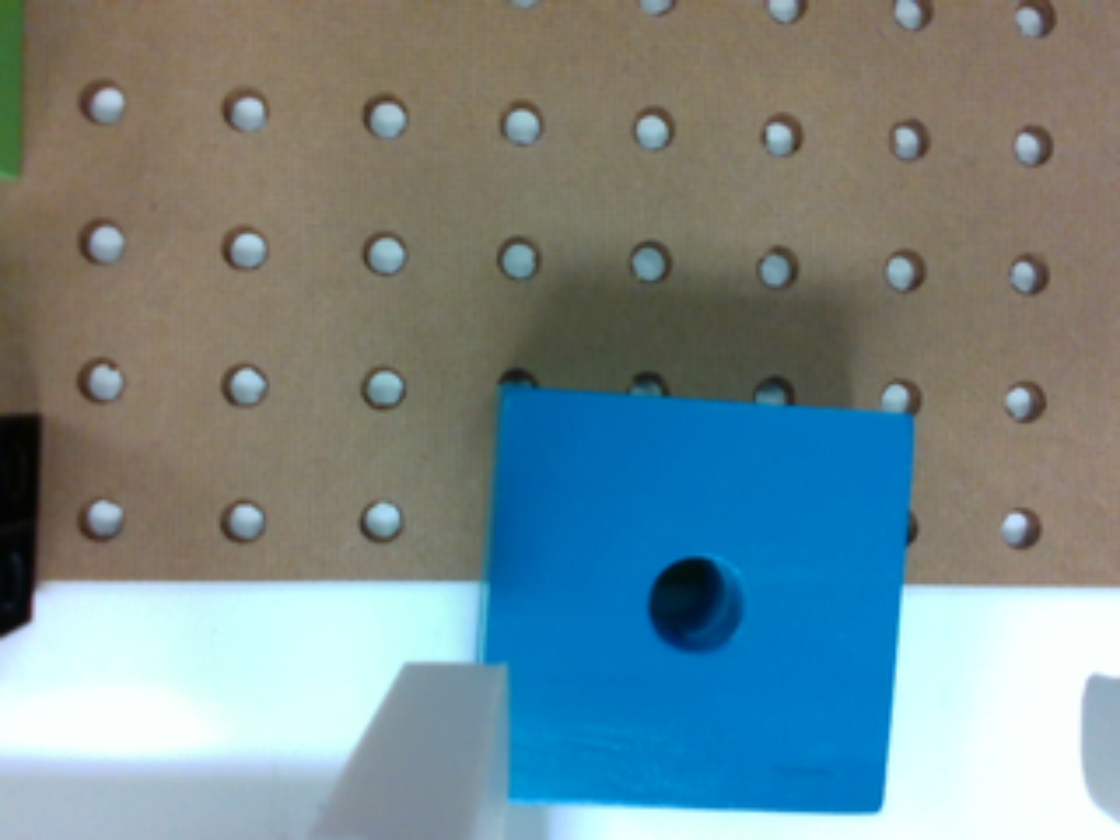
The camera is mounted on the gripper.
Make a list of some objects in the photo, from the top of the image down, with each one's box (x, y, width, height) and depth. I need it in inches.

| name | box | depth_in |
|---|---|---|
| brown pegboard | [0, 0, 1120, 584] | 7.9 |
| green block | [0, 0, 24, 178] | 7.4 |
| blue block with hole | [480, 385, 434, 427] | 7.9 |
| black plastic part | [0, 416, 42, 221] | 7.4 |

